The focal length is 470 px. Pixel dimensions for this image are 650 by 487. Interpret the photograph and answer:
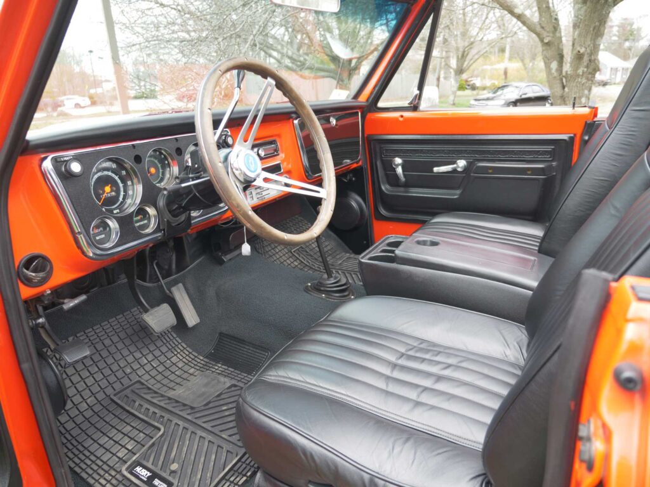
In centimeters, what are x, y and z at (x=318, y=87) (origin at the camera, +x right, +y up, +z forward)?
(-3, 79, 238)

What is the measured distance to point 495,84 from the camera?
414 cm

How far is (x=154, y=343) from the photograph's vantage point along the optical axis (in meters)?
1.84

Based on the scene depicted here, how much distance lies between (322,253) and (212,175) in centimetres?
123

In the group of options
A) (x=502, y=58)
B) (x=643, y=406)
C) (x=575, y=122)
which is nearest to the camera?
(x=643, y=406)

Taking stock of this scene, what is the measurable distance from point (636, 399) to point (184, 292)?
182cm

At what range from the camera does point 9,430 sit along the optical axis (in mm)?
1063

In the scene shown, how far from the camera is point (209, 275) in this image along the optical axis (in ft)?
7.04

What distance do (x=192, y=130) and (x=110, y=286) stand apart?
2.31ft

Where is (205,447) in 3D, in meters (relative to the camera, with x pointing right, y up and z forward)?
(-0.37, -0.63, 1.45)

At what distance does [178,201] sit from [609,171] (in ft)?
4.43

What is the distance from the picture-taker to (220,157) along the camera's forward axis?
115cm

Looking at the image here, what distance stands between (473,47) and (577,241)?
3420mm

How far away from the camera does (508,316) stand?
56.7 inches

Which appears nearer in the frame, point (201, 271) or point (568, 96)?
point (201, 271)

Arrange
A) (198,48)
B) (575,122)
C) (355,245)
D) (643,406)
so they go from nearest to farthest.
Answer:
(643,406) < (198,48) < (575,122) < (355,245)

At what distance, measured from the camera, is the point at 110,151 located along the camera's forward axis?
1.34 m

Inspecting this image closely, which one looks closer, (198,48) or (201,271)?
(198,48)

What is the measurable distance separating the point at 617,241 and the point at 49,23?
992 mm

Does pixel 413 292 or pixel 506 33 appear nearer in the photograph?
pixel 413 292

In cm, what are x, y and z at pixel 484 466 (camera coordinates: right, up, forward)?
(25, -35, 73)

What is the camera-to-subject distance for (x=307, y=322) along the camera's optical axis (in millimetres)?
2055

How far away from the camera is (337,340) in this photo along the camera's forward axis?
1.24 meters
